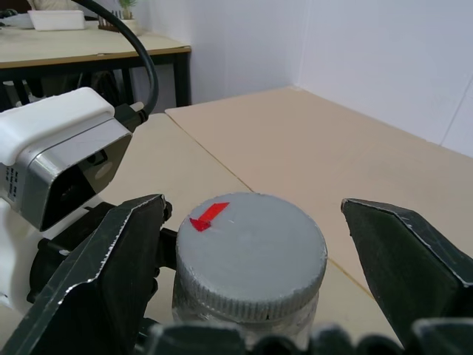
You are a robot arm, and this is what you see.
Prompt: Camera-to-ribbed grey lid range (millimeters)?
Response: About 78 mm

Prompt: 20 mm: is the ribbed grey lid wider than that? Yes or no?
Response: Yes

